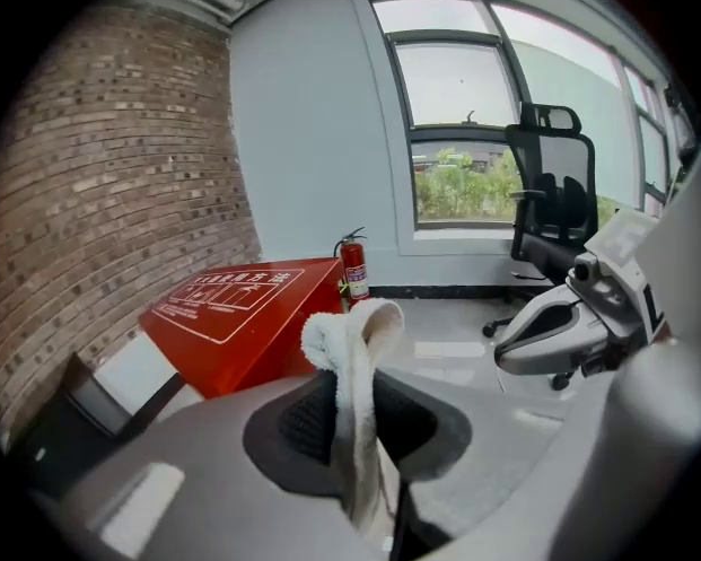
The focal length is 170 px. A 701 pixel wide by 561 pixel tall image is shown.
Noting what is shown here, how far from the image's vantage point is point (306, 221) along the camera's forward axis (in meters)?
1.08

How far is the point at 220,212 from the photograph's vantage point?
3.035ft

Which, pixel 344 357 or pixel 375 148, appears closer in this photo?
pixel 344 357

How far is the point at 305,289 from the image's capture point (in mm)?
158

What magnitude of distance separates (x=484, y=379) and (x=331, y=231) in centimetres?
109.4

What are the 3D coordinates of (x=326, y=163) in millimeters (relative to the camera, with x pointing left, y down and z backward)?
(138, -691, -885)

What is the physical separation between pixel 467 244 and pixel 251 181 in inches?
59.40

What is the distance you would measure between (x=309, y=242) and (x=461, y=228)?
1.06 m

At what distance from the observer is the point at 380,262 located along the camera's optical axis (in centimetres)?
104.5

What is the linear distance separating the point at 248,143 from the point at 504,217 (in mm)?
1924

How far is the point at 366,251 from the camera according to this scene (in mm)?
1047

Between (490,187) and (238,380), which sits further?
(490,187)

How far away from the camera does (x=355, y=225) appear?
1.00 metres

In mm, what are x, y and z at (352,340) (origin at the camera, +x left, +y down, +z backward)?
(-1, 30, -83)

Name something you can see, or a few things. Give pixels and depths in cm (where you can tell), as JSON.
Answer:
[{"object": "cloth", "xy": [352, 383], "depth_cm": 7.7}, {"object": "red box", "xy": [242, 315]}]

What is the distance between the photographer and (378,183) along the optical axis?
86.2cm

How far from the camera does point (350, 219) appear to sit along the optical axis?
1.00m

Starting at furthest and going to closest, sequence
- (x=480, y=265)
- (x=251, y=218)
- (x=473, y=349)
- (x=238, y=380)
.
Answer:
(x=251, y=218), (x=480, y=265), (x=473, y=349), (x=238, y=380)
